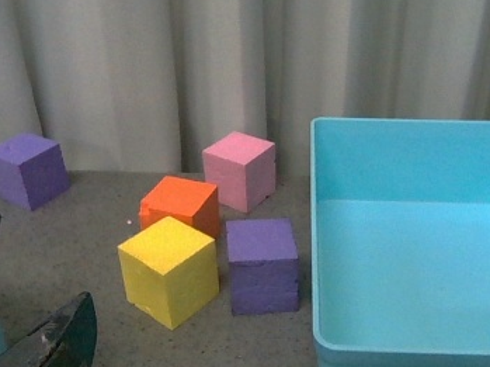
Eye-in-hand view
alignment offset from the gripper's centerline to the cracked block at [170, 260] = Left 8.8cm / down 21.1cm.
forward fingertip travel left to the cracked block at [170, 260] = 28.4cm.
